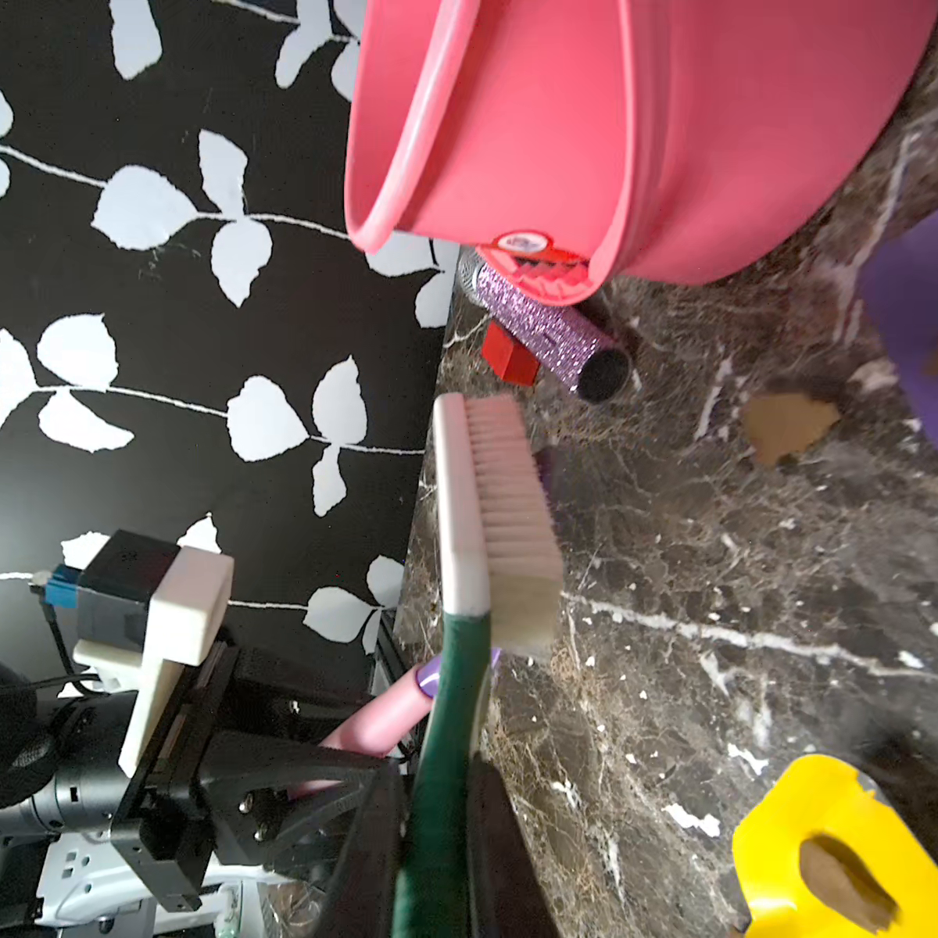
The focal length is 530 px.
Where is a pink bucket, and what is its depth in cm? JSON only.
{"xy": [702, 162], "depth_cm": 18.6}
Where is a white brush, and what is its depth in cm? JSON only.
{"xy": [499, 520], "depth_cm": 12.5}
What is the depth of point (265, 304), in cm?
63.8
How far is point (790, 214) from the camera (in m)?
0.214
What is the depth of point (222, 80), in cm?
58.4
